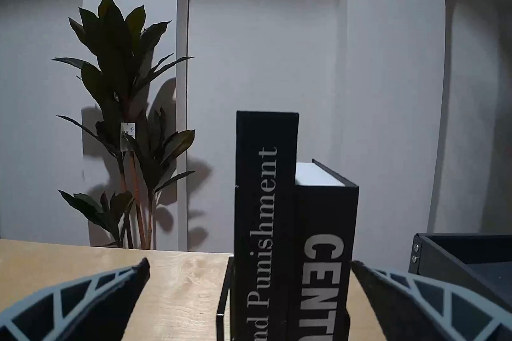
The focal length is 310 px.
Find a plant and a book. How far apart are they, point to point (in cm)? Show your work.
Plant: at (123, 46), depth ~ 114.8 cm
Book: at (266, 135), depth ~ 19.4 cm
Gap in the image plane ~ 73.6 cm
Depth gap = 114.8 - 19.4 = 95.4 cm
Total distance = sqrt(gap in the image plane**2 + depth gap**2) = sqrt(73.6**2 + 95.4**2) = 120.5 cm
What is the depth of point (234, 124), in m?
1.661
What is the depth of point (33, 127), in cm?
167.0
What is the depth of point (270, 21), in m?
1.555
